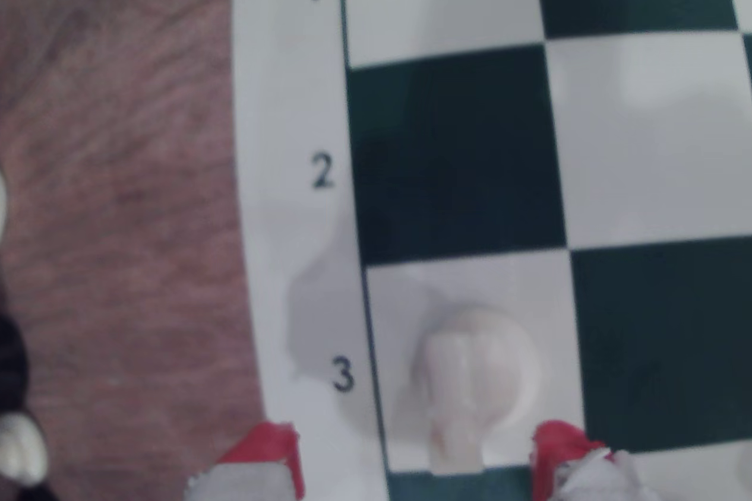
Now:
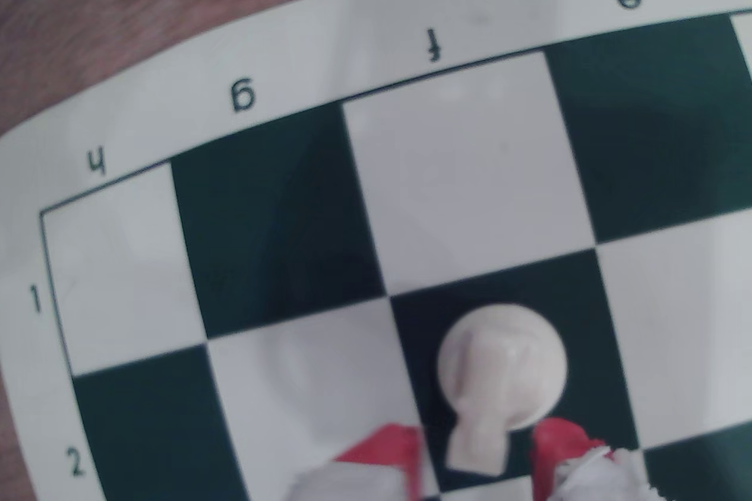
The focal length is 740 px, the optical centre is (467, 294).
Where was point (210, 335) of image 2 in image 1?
[549, 35]
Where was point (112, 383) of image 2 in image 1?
[406, 76]
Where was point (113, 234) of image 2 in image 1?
out of view
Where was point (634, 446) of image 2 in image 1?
out of view
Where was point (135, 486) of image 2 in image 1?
[405, 196]
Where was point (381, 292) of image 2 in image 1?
[733, 27]
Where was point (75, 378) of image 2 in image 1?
[350, 70]
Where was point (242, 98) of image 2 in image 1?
out of view
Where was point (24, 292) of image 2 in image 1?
out of view
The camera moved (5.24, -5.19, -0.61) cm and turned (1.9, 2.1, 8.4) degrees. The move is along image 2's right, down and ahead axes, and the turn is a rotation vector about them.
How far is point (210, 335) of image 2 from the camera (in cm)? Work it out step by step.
Match in image 1: (549, 35)
Lens distortion: too large to triangulate
Depth by eye: about 13.3 cm
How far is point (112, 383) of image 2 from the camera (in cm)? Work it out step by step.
Match in image 1: (406, 76)
Lens distortion: too large to triangulate
Depth by eye: about 13.6 cm
